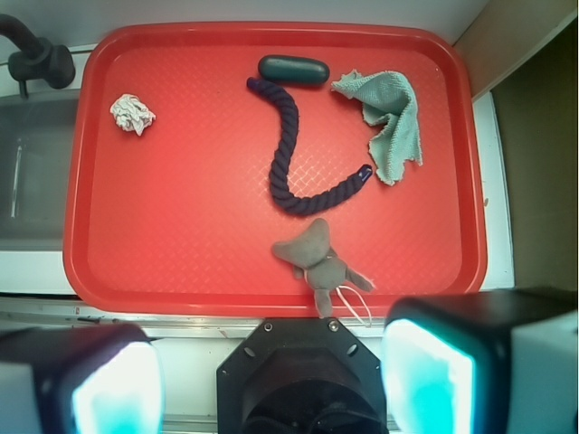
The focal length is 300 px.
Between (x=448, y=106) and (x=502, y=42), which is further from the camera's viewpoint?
(x=448, y=106)

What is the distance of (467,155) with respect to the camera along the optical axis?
0.966 ft

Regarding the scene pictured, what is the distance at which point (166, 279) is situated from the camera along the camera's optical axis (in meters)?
0.288

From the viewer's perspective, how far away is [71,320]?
11.30 inches

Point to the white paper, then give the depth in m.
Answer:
[133,112], 0.283 m

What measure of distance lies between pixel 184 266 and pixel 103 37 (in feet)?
0.894

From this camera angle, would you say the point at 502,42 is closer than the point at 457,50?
Yes

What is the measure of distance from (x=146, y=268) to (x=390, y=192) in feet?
0.833

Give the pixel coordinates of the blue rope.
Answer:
(287, 149)

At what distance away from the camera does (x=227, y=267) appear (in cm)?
28.9

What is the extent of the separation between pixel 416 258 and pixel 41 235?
0.385 m

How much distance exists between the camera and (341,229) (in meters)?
0.293

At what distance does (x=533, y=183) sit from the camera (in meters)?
0.281

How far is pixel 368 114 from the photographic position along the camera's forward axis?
303 mm

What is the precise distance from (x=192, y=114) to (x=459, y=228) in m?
0.298

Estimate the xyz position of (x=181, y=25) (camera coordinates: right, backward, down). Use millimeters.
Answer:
(-100, -306, -209)

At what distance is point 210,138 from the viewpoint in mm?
304

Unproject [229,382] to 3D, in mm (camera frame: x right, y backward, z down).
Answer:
(-41, -261, 144)
